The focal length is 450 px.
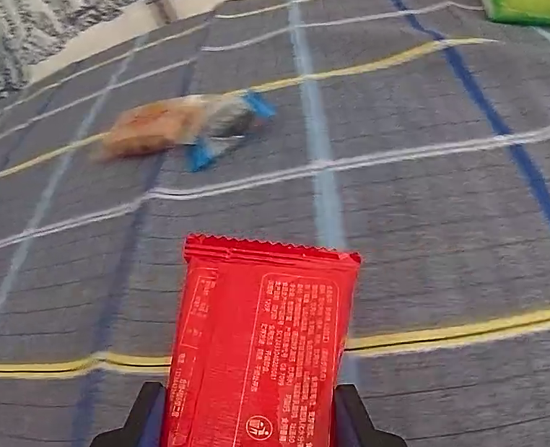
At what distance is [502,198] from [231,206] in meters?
0.137

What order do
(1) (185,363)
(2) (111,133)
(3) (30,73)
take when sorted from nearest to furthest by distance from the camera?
(1) (185,363)
(2) (111,133)
(3) (30,73)

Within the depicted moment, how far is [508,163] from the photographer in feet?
0.661

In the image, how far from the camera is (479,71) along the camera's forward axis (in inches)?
10.29

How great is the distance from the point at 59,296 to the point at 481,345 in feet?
0.690

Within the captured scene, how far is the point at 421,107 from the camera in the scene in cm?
25.3

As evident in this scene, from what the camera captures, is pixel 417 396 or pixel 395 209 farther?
pixel 395 209

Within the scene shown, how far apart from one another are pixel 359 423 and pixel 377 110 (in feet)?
0.680

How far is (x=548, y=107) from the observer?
0.222 metres

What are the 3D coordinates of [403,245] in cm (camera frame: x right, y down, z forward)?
(5.5, 0.9, 18.4)

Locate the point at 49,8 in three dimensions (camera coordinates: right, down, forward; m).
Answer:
(-0.376, -0.385, 0.631)

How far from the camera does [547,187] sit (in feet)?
0.600

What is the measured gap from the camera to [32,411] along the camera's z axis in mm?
172

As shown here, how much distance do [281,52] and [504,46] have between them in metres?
0.182

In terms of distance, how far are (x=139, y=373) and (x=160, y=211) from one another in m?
0.103

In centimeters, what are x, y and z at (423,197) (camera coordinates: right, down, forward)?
(6.9, -1.3, 20.0)

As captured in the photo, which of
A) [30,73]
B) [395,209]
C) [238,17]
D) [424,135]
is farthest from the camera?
[30,73]

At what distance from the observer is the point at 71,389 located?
0.176 meters

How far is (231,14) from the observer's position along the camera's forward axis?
1.599ft

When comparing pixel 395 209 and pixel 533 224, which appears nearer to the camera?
pixel 533 224

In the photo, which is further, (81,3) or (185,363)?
(81,3)

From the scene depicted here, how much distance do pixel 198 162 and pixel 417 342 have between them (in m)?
0.172

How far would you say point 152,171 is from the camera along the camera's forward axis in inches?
11.14
